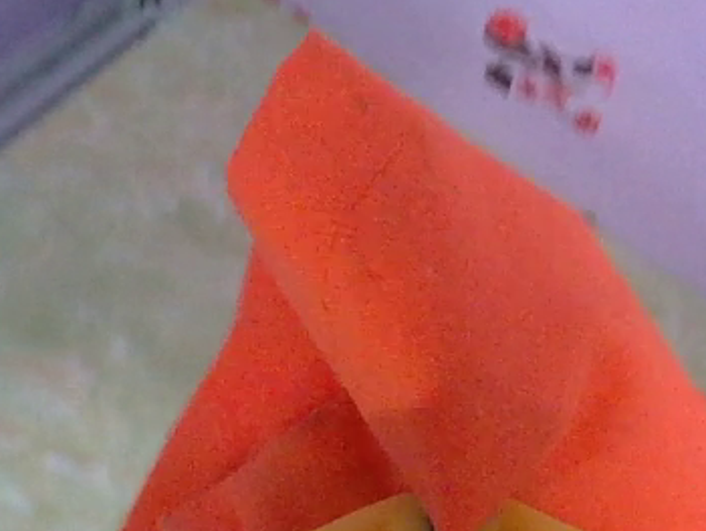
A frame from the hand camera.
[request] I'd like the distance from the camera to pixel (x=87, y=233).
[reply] 491 mm
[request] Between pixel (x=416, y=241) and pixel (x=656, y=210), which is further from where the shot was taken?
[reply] pixel (x=656, y=210)
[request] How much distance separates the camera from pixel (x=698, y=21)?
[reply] 491 mm
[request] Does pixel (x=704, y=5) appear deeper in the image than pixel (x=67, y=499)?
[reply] yes
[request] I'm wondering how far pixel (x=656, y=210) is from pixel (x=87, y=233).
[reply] 415 mm
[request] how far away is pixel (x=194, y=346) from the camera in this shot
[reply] 479 mm
